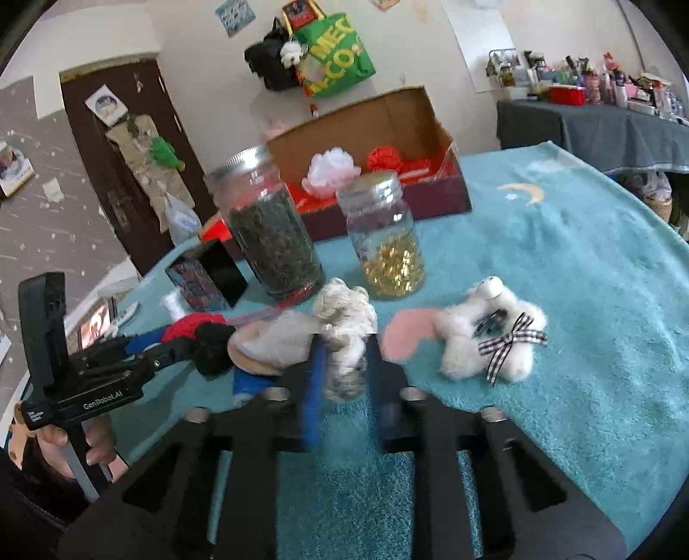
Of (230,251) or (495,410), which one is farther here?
(230,251)

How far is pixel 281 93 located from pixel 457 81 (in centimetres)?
92.3

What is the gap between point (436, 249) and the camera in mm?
211

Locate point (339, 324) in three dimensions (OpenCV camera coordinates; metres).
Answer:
(-0.002, 0.025, 0.133)

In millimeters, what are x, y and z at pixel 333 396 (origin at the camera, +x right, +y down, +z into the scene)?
(-4, 58, 118)

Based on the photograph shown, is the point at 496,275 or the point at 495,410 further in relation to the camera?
the point at 496,275

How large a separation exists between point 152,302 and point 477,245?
1.648ft

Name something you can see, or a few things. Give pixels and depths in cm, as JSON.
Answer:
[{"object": "white plush bear", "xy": [486, 340], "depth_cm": 11.1}, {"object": "pink heart", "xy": [405, 336], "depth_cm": 15.1}]

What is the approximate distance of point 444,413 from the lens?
0.066m

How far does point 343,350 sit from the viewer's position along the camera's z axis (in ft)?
0.387

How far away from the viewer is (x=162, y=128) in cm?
126.1

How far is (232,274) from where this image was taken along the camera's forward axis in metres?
0.267

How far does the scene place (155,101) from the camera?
3.830 feet

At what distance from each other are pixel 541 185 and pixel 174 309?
0.426m

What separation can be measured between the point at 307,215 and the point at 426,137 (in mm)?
299

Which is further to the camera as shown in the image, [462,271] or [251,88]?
[251,88]

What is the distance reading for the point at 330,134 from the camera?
461 millimetres

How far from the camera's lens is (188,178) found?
1.485m
